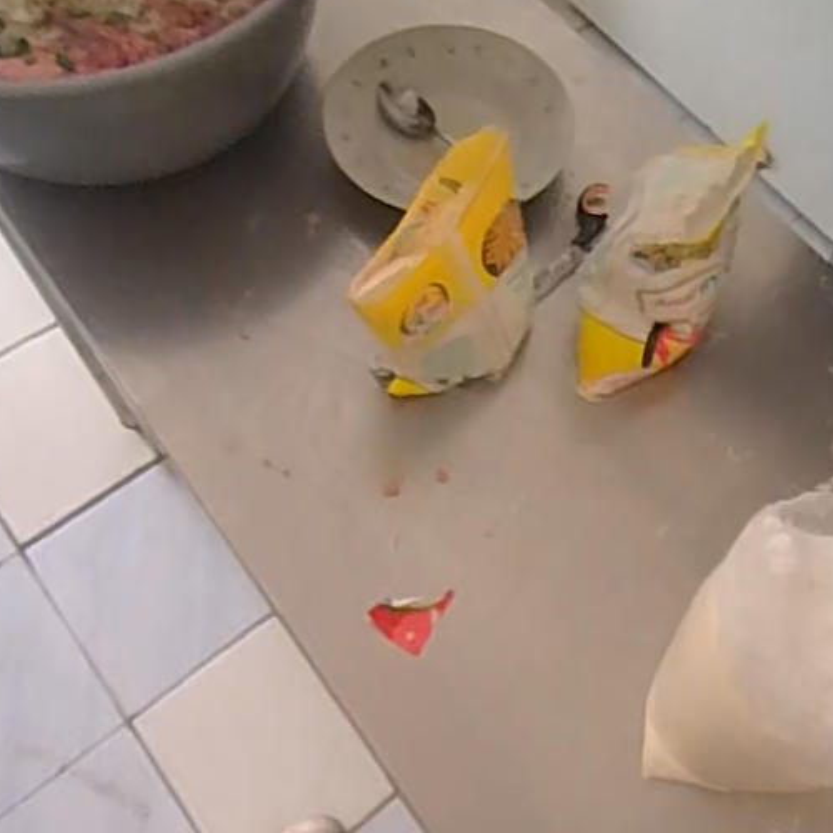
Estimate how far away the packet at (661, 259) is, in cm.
69.3
